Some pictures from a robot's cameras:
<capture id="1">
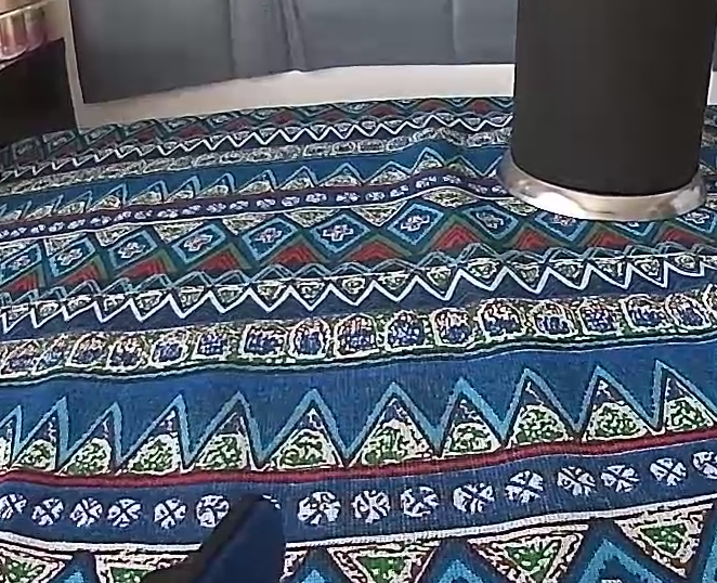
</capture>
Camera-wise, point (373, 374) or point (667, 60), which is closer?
Point (373, 374).

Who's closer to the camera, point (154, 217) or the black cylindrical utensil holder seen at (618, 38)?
Closer: the black cylindrical utensil holder seen at (618, 38)

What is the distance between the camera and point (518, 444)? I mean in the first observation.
19.3 centimeters, roughly.

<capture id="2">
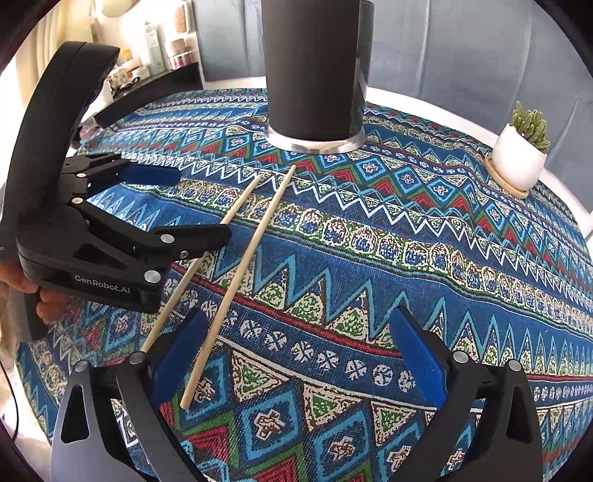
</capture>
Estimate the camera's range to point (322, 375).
About 9.9 centimeters.

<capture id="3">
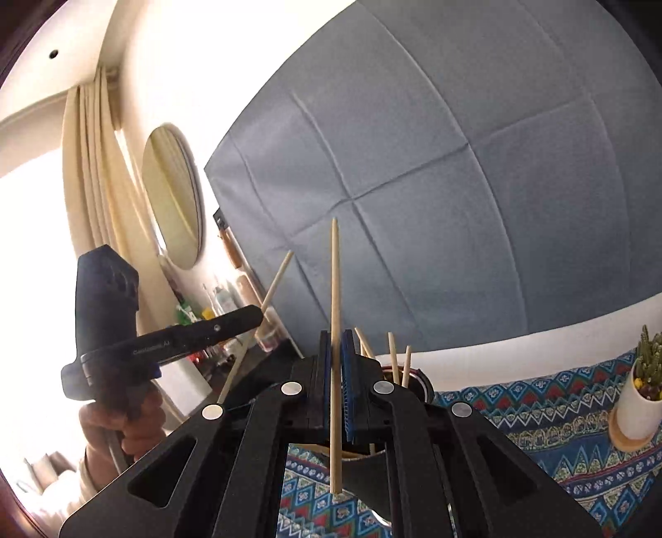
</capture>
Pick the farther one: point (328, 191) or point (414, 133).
Point (328, 191) lies farther out.

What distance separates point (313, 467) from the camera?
About 30.8 centimeters from the camera.

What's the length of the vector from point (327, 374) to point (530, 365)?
Roughly 38.2 centimeters.

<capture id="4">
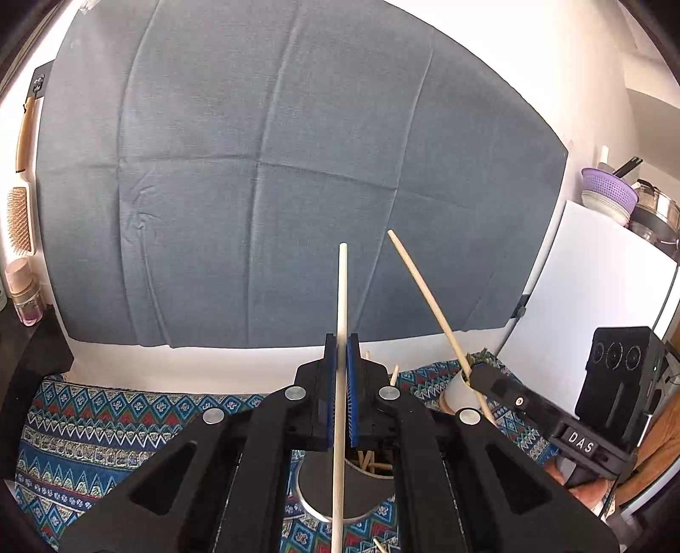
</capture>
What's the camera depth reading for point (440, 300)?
Maybe 54.9 centimeters.

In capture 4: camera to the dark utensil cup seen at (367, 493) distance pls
Estimated at 15.8 centimeters.

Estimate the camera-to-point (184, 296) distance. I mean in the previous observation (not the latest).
111.0 centimeters.

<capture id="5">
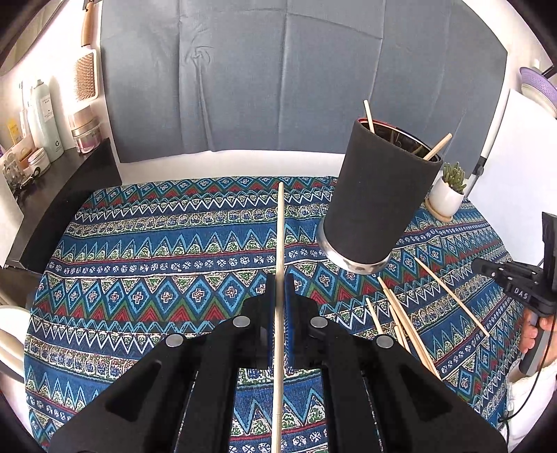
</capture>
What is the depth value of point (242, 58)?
30.6 centimeters from the camera.

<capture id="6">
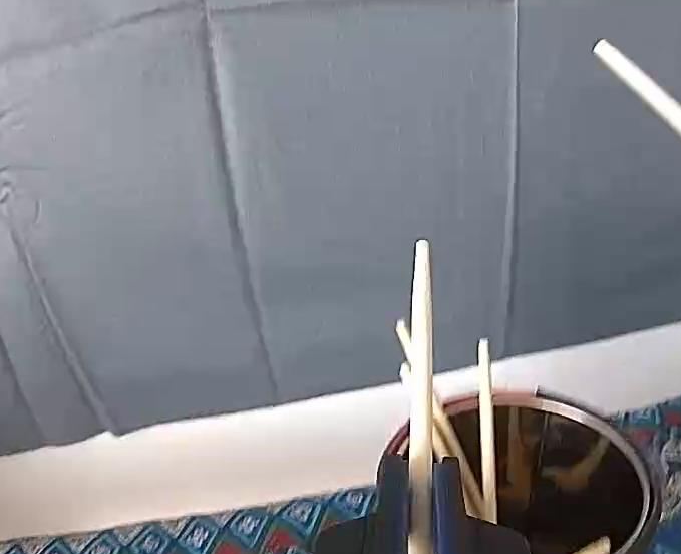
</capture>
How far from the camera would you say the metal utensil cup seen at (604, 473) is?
The metal utensil cup seen at (604, 473) sits about 23.3 centimeters away.

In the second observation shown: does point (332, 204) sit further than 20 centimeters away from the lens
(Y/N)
N

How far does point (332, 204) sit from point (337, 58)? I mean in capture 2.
It comes to 12.9 centimeters.

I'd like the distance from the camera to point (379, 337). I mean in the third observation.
That's 50.5 centimeters.

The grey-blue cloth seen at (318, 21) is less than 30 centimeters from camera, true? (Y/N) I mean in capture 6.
N

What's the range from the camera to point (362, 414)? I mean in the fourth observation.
Estimated at 7.4 centimeters.

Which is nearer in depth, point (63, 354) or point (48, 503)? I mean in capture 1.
Should be point (48, 503).

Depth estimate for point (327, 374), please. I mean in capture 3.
It's about 8.8 centimeters away.

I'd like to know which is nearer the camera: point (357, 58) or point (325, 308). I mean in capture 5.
Looks like point (325, 308).

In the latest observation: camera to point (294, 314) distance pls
About 47.0 centimeters.

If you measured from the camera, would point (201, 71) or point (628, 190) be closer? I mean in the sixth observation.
Point (201, 71) sits closer.

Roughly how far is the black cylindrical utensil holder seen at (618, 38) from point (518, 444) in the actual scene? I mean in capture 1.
It's about 19.9 centimeters.

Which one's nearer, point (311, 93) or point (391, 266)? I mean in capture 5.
It looks like point (391, 266) is nearer.

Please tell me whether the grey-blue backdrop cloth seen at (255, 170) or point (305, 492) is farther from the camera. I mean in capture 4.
It's the grey-blue backdrop cloth seen at (255, 170).

